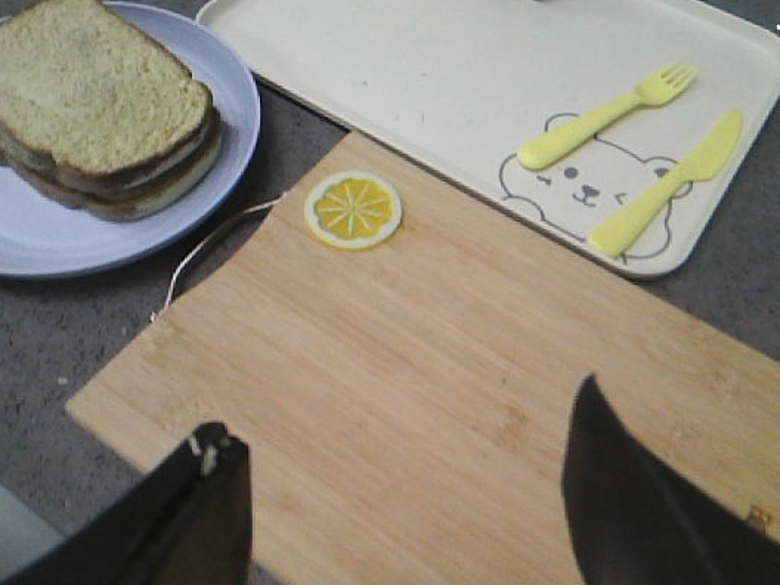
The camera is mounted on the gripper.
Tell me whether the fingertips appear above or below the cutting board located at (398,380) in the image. In the image, the fingertips are below the cutting board located at (398,380).
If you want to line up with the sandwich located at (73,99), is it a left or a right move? From what I can see, left.
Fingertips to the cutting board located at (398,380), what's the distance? It measures 26.1cm.
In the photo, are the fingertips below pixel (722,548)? No.
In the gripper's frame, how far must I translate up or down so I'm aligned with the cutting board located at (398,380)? Move the gripper 11.4cm down.
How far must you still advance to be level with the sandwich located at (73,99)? 32.6cm in the pointing direction.
